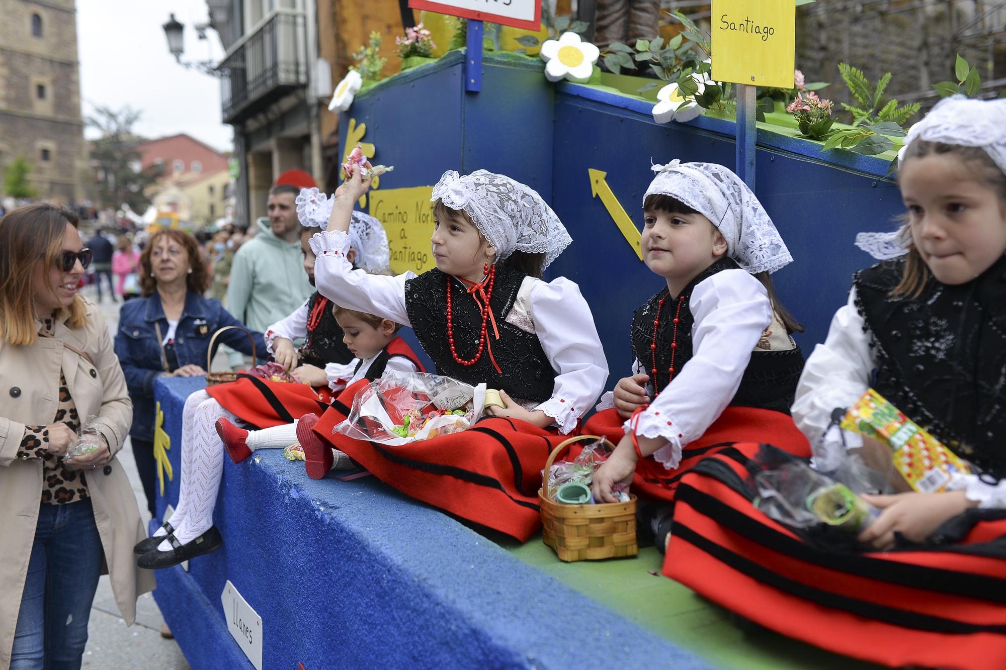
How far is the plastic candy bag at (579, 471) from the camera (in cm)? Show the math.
Opposite edges: (592, 436), (550, 498)
Real span ~ 19.6 cm
Span in pixels = sqrt((592 - 550)**2 + (498 - 436)**2) = 75 px
Focal length ~ 810 px
Distance = focal length * real span / span in pixels = 810 * 19.6 / 75 = 211.7 cm
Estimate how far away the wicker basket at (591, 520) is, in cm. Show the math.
Opposite edges: (588, 435), (588, 560)
Real span ~ 29.7 cm
Span in pixels = 560 - 435 = 125 px
Distance = focal length * real span / span in pixels = 810 * 29.7 / 125 = 192.5 cm
